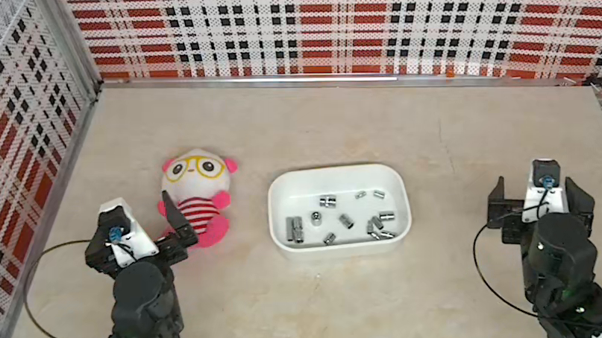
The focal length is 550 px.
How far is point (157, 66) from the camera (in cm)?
127.5
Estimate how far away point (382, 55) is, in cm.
126.4
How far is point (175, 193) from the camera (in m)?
0.98
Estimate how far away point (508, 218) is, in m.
0.75
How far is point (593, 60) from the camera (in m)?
1.24
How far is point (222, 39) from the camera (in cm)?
121.2
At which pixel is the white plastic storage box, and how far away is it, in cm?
(312, 207), 102.8 cm
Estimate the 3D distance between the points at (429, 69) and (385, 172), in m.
0.38
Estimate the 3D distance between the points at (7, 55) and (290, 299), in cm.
66.0
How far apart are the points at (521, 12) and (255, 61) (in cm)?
59.6
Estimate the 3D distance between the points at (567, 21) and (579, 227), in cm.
67.5
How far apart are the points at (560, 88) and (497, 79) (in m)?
0.14
